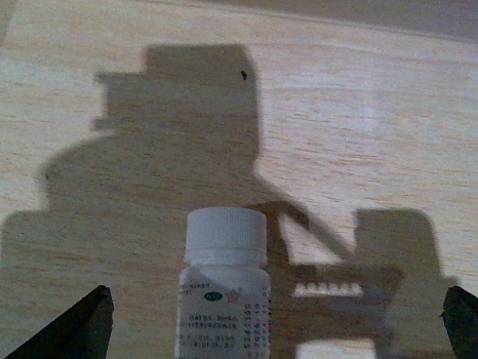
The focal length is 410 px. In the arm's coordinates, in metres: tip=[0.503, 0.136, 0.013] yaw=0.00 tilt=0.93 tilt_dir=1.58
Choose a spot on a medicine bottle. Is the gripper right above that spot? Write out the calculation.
Medicine bottle: at (224, 310)
Where the gripper would land: (269, 315)
Offset right in the picture ≈ -0.013 m
Offset up in the picture ≈ 0.001 m
Picture right, in the arm's axes = (cos(yaw), sin(yaw)) = (cos(0.00), sin(0.00)) = (1.000, 0.000)
Picture up, in the arm's axes = (-sin(yaw), cos(yaw)) = (0.000, 1.000)
Move = offset right * picture right + offset up * picture up = -0.013 * (1.000, 0.000) + 0.001 * (0.000, 1.000) = (-0.013, 0.001) m
New position = tip + move = (0.503, 0.136) + (-0.013, 0.001) = (0.490, 0.137) m
Distance to move = sqrt((-0.013)^2 + 0.001^2) = 0.013 m
Lined up (within 0.02 m)? 0.013 < 0.02, so yes
